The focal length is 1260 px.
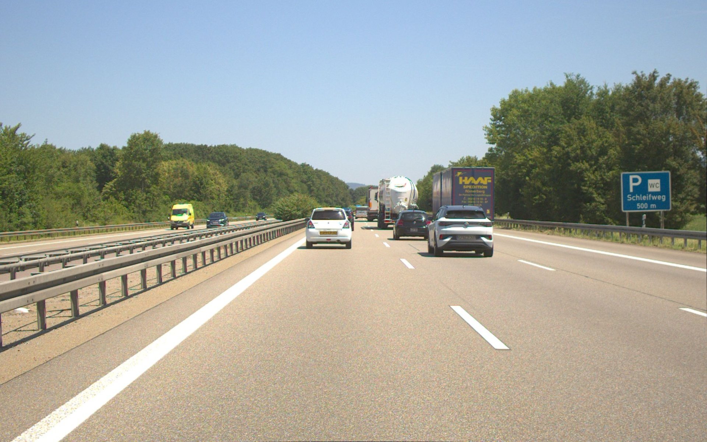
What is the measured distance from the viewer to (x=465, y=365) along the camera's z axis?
40.3 ft

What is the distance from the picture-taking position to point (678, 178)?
2538 inches

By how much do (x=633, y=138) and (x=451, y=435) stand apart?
7319 centimetres

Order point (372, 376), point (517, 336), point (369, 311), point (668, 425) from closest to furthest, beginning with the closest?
1. point (668, 425)
2. point (372, 376)
3. point (517, 336)
4. point (369, 311)

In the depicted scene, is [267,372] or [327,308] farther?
[327,308]

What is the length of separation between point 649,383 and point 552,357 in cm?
197

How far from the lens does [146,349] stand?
13.4 metres

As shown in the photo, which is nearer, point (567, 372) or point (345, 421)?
point (345, 421)

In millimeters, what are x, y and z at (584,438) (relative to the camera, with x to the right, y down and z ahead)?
(1584, 1495, 8551)

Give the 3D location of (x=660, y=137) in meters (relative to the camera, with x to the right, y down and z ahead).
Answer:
(17.60, -4.46, 71.89)

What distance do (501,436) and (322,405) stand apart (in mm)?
1859

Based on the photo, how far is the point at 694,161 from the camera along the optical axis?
71246 millimetres

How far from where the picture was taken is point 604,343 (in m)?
14.5

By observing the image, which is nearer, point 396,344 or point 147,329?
point 396,344

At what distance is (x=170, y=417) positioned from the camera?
30.0 ft

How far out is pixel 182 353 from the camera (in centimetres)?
1313

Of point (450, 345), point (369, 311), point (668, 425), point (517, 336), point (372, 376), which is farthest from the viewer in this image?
point (369, 311)

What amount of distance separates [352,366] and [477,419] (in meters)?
3.09

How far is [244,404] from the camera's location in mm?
9816

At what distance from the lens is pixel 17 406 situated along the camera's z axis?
379 inches

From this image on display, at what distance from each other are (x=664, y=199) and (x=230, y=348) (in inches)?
2118

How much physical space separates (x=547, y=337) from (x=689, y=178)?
195 feet

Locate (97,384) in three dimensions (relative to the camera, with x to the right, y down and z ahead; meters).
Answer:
(-2.17, 1.43, 10.80)
